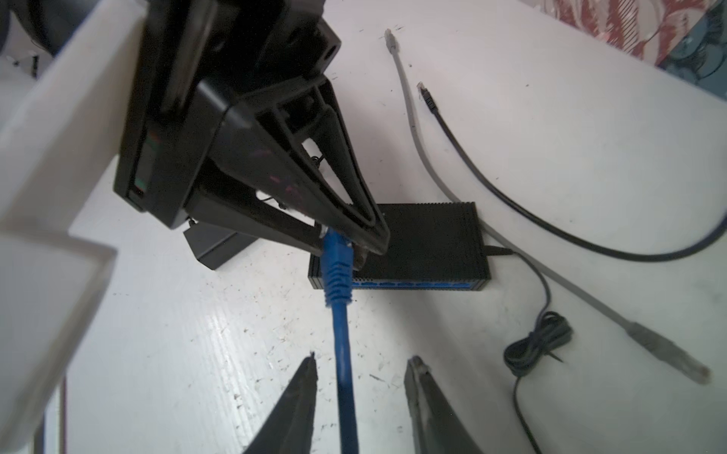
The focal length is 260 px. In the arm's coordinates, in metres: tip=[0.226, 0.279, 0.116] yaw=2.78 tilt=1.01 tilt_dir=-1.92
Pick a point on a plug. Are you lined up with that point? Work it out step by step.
Plug: at (336, 255)
Going straight down, the gripper lands at: (359, 368)
Gap right in the picture ≈ -0.009 m
Gap up in the picture ≈ 0.038 m
Picture right, in the arm's axes = (cos(yaw), sin(yaw)) = (cos(2.78), sin(2.78)) = (-0.935, 0.354)
Picture up, in the arm's axes = (-sin(yaw), cos(yaw)) = (-0.354, -0.935)
Move = gap right · picture right + gap up · picture up = -0.009 · (-0.935, 0.354) + 0.038 · (-0.354, -0.935) = (-0.005, -0.039) m
Goal = tip + move = (0.226, 0.279) + (-0.005, -0.039) = (0.221, 0.240) m
Distance to move = √((-0.005)² + (-0.039)²) = 0.039 m
Lined up (within 0.02 m)? 0.039 ≥ 0.02, so no
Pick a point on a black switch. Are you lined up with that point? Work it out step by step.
Black switch: at (425, 235)
Going straight down, the gripper lands at: (359, 368)
Gap right in the picture ≈ 0.052 m
Gap up in the picture ≈ 0.094 m
Picture right, in the arm's axes = (cos(yaw), sin(yaw)) = (cos(2.78), sin(2.78)) = (-0.935, 0.354)
Picture up, in the arm's axes = (-sin(yaw), cos(yaw)) = (-0.354, -0.935)
Move = gap right · picture right + gap up · picture up = 0.052 · (-0.935, 0.354) + 0.094 · (-0.354, -0.935) = (-0.082, -0.069) m
Goal = tip + move = (0.226, 0.279) + (-0.082, -0.069) = (0.144, 0.210) m
Distance to move = √((-0.082)² + (-0.069)²) = 0.107 m
Lined up (within 0.02 m)? 0.107 ≥ 0.02, so no
